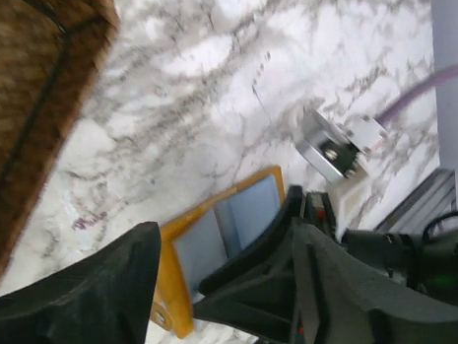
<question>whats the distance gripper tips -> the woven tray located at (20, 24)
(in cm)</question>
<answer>18.8 centimeters, roughly.</answer>
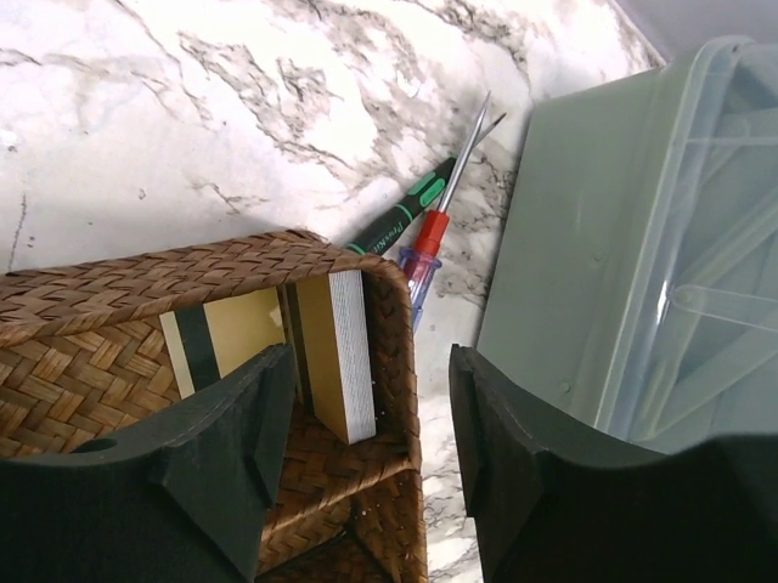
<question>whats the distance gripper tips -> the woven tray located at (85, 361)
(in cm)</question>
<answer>13.1 centimeters, roughly.</answer>
